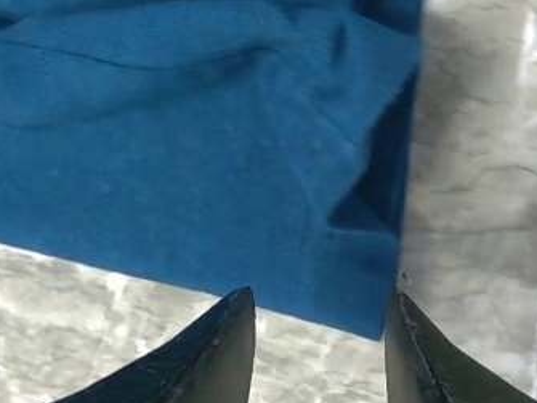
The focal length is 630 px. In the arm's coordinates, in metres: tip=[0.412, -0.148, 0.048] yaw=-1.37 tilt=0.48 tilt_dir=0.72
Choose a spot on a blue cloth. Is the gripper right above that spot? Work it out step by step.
Blue cloth: pixel (132, 60)
Going straight down, the gripper lands at: (349, 244)
Offset right in the image ≈ -0.056 m
Offset up in the image ≈ 0.049 m
Image right, in the arm's axes = (cos(yaw), sin(yaw)) = (cos(-1.37), sin(-1.37)) = (0.199, -0.980)
Image up, in the arm's axes = (-sin(yaw), cos(yaw)) = (0.980, 0.199)
Move = offset right × image right + offset up × image up = -0.056 × (0.199, -0.980) + 0.049 × (0.980, 0.199) = (0.037, 0.065) m
Goal = tip + move = (0.412, -0.148) + (0.037, 0.065) = (0.449, -0.083) m
Distance to move = √(0.037² + 0.065²) = 0.075 m
Lined up (within 0.02 m)? 0.075 ≥ 0.02, so no
